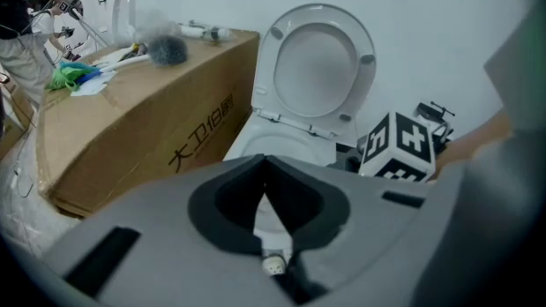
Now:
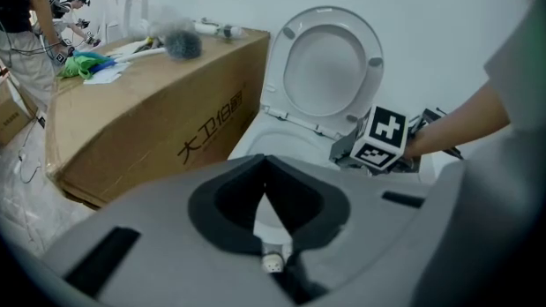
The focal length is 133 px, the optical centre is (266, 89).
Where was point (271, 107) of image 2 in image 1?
[262, 109]
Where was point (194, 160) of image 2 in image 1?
[186, 167]
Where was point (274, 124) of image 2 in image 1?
[267, 127]
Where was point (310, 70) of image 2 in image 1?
[301, 70]
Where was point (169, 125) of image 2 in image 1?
[157, 135]
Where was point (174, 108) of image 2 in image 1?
[160, 116]
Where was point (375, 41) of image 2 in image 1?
[366, 39]
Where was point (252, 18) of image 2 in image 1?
[240, 18]
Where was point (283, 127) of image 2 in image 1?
[276, 129]
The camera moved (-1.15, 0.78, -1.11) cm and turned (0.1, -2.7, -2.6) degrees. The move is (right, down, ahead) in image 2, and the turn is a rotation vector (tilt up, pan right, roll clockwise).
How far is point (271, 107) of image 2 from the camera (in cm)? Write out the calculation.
Match in image 1: (262, 109)
Lens distortion: small
With the camera's turn undone = (262, 109) rotated by (-0.1, 2.7, 2.6) degrees = (267, 109)
Shift in x = 267 - 271 = -4 px, too small to triangulate
Estimated depth ≈ 51.8 cm
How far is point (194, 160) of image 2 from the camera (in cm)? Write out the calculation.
Match in image 1: (186, 167)
Lens distortion: too large to triangulate
Estimated depth ≈ 37.5 cm
